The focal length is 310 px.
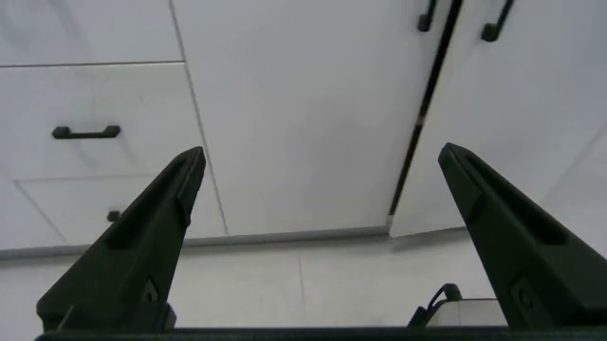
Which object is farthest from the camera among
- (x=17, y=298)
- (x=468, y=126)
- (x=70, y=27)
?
(x=17, y=298)

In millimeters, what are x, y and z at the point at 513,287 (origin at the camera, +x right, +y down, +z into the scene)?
(60, 32, 87)

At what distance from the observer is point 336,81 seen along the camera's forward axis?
19.33 inches

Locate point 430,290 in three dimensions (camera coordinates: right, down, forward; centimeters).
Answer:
(30.8, 27.6, 74.7)

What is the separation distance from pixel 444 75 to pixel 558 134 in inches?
11.51

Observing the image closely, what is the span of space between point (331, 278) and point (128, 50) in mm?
623

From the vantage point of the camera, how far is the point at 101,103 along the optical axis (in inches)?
19.26

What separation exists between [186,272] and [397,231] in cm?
52.5

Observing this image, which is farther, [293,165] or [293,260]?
[293,260]

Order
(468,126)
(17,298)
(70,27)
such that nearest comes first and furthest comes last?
(70,27), (468,126), (17,298)

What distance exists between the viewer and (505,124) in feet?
1.85

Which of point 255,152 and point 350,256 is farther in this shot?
point 350,256

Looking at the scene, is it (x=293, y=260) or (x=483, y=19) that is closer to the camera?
(x=483, y=19)

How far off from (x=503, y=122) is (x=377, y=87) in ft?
0.83

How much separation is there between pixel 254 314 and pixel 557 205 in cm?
72.8

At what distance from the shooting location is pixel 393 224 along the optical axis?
728 millimetres

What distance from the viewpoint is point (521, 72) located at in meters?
0.50

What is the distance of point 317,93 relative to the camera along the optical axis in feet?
1.65

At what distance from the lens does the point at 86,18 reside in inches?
16.17

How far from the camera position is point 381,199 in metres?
0.67

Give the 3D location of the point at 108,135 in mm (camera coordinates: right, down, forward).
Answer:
(-318, -66, 506)

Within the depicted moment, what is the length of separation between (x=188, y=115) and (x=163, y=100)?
0.04 m

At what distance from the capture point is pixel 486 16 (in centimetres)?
43.6
